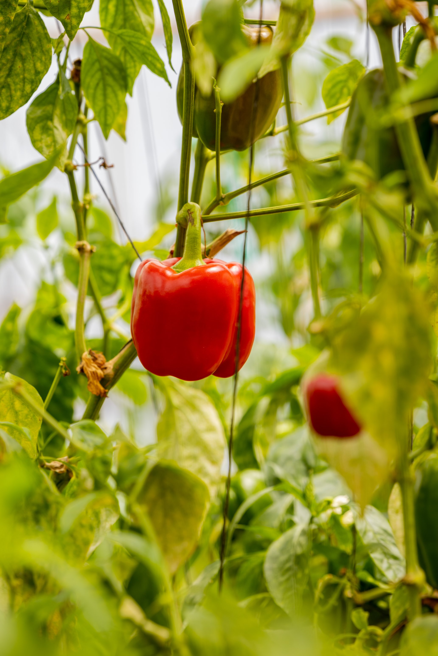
sensor-to-unripe green pepper at 237,107 distance (mm) ... 628
depth to the red bell pepper at 191,312 (mm) ... 618
the green leaf at 192,432 observed depth (mm) ... 766
point 38,359 distance from lens (mm) ... 894
camera-nearest of point 176,426 and point 71,5 ... point 71,5
point 217,307 range from camera (mm) ... 622
d(the red bell pepper at 191,312, the green leaf at 192,432) (mm) ... 179
